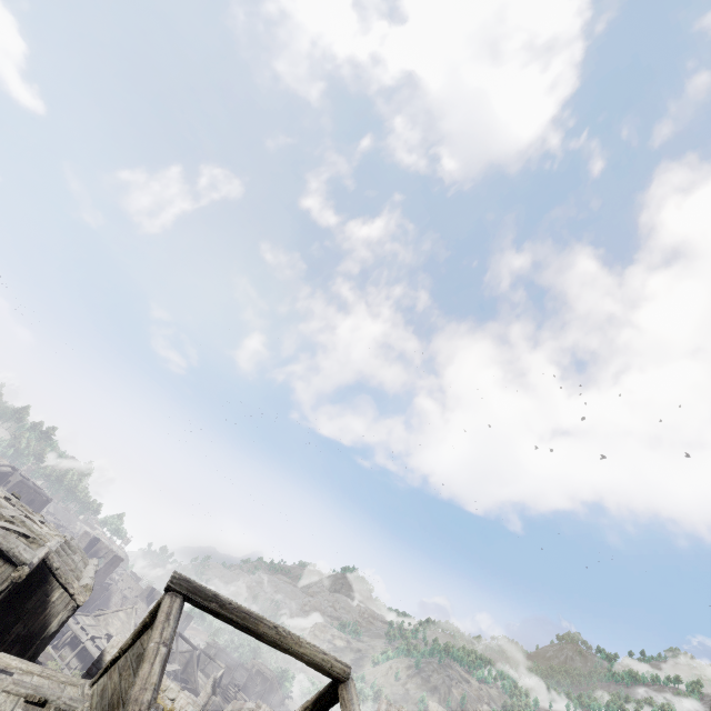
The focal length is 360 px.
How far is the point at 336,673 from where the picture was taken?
28.8 feet

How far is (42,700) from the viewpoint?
306 inches

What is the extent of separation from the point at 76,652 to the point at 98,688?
40779 millimetres

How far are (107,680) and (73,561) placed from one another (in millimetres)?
11631

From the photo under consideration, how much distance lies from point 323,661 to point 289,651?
0.93 m

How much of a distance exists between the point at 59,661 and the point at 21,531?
121 feet

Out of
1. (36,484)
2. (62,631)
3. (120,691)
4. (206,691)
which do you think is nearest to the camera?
(120,691)

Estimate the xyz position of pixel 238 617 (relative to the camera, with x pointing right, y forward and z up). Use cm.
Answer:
(-278, 845, -622)

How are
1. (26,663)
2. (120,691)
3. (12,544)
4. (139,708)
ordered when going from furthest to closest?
1. (12,544)
2. (26,663)
3. (120,691)
4. (139,708)

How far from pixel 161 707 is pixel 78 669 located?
4675cm

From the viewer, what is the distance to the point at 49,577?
1332 centimetres

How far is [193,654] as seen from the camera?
47594 mm

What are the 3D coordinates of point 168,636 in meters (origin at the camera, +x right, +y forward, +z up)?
(-3.67, 6.98, -5.50)

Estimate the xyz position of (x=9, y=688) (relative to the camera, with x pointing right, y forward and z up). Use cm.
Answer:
(-757, 777, -728)

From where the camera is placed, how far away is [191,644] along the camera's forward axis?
156 ft

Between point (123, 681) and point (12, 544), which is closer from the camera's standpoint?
point (123, 681)

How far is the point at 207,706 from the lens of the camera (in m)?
31.7

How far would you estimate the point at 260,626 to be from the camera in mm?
8562

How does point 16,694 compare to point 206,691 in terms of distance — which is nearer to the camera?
point 16,694

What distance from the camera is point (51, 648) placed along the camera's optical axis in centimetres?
3644

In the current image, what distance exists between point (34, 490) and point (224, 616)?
5821 centimetres

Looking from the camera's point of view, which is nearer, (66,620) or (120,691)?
(120,691)

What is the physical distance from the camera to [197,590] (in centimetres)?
834
